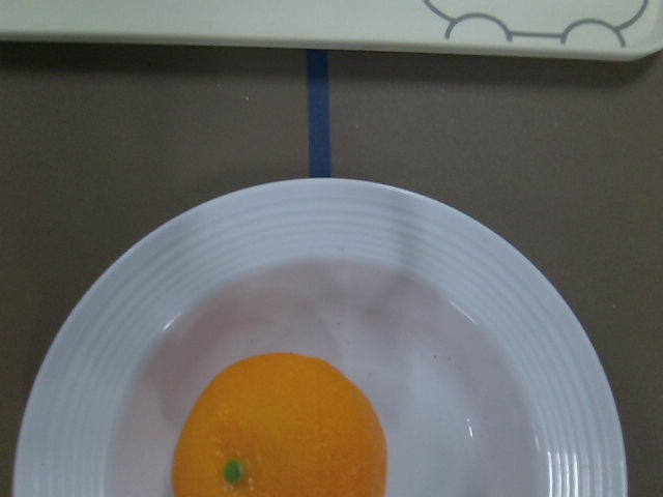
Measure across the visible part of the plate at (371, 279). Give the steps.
Real size ~ 20.1 cm
Edge pixels: (56, 338), (586, 338)
Apparent size = 586 - 56 = 530 px
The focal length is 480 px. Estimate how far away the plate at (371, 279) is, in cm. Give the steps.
Distance from the camera = focal length * real size / apparent size = 480 * 20.1 / 530 = 18.2 cm
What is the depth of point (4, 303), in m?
0.208
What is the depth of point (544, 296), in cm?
18.9
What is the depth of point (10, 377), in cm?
20.5
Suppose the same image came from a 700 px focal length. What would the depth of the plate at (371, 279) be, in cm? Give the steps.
Distance from the camera = focal length * real size / apparent size = 700 * 20.1 / 530 = 26.5 cm
